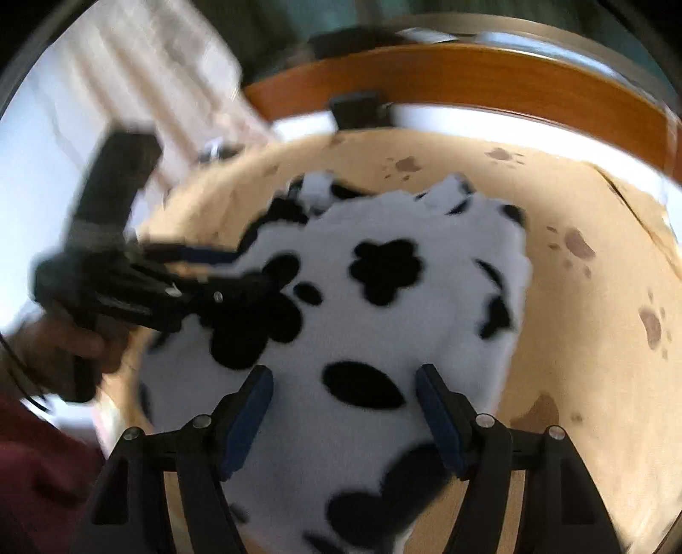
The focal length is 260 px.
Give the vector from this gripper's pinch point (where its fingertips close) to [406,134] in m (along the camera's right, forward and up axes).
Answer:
(0.104, 0.245, 0.307)

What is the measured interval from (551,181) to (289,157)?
1.464 ft

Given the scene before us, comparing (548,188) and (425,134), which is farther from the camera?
(425,134)

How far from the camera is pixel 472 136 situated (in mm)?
332

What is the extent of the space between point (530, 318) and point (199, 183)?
0.762 metres

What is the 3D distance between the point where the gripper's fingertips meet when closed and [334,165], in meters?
0.336

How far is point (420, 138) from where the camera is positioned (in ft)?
1.168

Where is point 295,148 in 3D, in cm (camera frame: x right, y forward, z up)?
(-9.9, 46.9, 29.8)

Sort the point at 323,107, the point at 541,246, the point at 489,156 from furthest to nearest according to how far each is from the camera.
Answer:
the point at 323,107 > the point at 489,156 > the point at 541,246

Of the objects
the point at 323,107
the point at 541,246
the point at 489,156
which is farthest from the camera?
the point at 323,107

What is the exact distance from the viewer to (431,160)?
31.2 cm

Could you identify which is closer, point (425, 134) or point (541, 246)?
point (541, 246)

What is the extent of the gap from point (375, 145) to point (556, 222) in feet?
0.971

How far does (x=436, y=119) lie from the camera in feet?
1.131

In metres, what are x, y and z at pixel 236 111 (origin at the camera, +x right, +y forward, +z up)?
(-0.249, 0.460, 0.423)

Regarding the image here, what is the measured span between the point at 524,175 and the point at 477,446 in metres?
0.333

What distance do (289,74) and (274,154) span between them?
7.17 inches

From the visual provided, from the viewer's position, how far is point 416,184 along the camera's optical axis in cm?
28.8

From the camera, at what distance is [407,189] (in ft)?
0.936

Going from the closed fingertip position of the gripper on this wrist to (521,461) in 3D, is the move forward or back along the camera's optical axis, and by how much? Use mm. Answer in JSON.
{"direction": "back", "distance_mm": 76}

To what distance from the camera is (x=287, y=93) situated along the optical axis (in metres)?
0.404

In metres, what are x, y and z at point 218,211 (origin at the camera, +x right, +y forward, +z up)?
(-0.227, 0.419, 0.150)

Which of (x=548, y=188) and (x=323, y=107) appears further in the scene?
(x=323, y=107)

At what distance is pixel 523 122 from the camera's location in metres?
0.265

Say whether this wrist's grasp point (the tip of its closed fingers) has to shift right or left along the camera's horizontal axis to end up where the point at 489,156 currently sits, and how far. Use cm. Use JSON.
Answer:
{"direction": "right", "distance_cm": 20.3}

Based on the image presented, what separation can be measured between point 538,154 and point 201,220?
587 mm

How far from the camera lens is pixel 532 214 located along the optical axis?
0.214 meters
